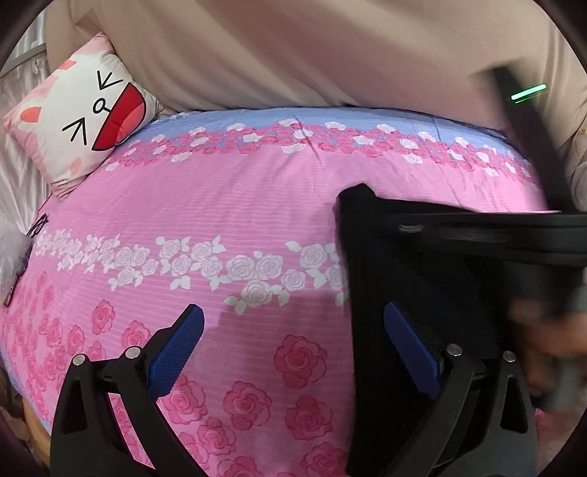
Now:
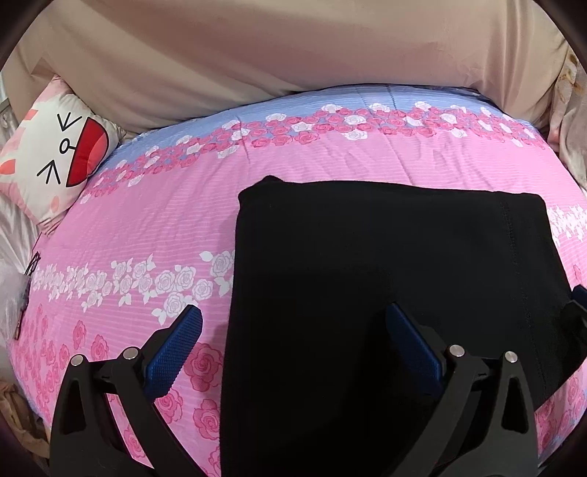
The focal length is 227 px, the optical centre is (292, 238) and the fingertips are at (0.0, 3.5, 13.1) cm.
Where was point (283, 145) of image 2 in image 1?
[350, 154]
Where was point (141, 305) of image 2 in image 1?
[207, 290]
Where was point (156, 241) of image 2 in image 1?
[223, 223]
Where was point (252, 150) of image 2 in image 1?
[321, 152]
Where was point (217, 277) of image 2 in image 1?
[309, 269]
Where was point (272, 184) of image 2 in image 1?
[367, 191]
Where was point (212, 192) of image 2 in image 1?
[286, 184]
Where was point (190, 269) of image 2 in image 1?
[276, 258]
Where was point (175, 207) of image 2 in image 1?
[242, 191]
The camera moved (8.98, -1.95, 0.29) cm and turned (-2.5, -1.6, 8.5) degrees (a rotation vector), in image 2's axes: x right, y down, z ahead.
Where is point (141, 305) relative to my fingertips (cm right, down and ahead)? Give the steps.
In image 1: (207, 290)
Lens distortion: too large to triangulate
Estimated depth ≈ 18.4 cm
Right of the camera ≈ -15.1 cm
Down from the camera ≈ 6.6 cm
Offset = (right, down, depth) - fingertips = (-15.1, 6.6, 18.4) - (0.0, 3.5, 13.1) = (-15.1, 3.1, 5.3) cm
Would the fingertips close on that exact spot? no
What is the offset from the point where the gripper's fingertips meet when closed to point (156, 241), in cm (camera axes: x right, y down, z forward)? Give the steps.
In image 1: (223, 223)
Lens distortion: too large to triangulate
Estimated depth ≈ 23.2 cm
Right of the camera ≈ -15.9 cm
Down from the camera ≈ 0.4 cm
Offset = (right, down, depth) - fingertips = (-15.9, 0.4, 23.2) - (0.0, 3.5, 13.1) = (-15.9, -3.1, 10.1) cm
Would the fingertips close on that exact spot? no
